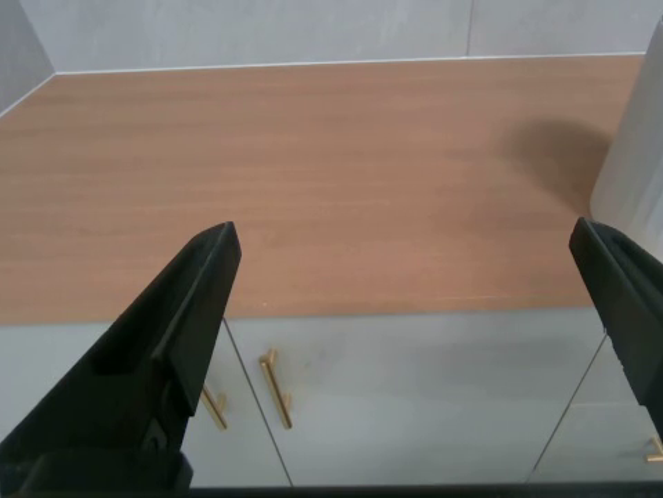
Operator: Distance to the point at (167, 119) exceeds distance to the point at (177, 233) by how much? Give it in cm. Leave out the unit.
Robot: 19.0
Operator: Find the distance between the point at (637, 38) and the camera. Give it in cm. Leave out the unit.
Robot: 75.0
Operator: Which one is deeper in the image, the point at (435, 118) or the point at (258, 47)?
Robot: point at (258, 47)
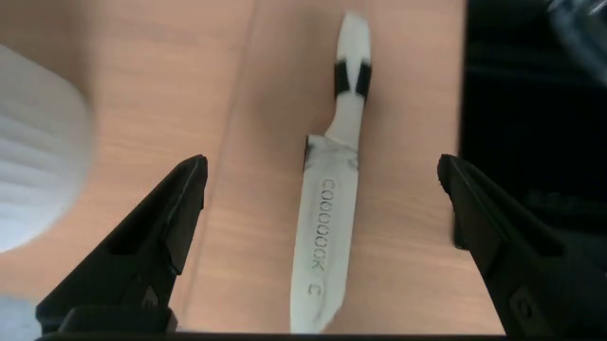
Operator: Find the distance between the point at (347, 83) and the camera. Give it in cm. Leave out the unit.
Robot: 22.7
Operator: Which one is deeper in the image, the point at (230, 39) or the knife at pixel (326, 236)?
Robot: point at (230, 39)
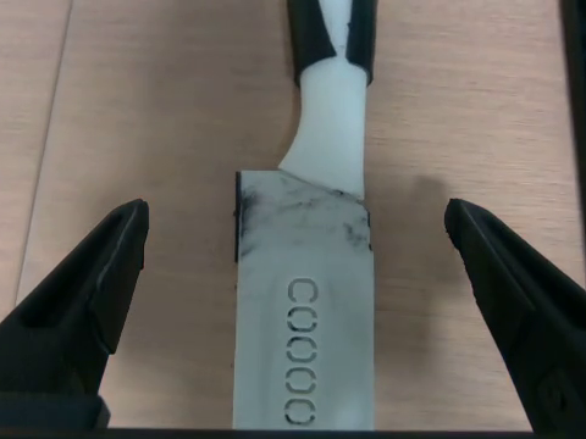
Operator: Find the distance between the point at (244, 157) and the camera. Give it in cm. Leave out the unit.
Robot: 12.3
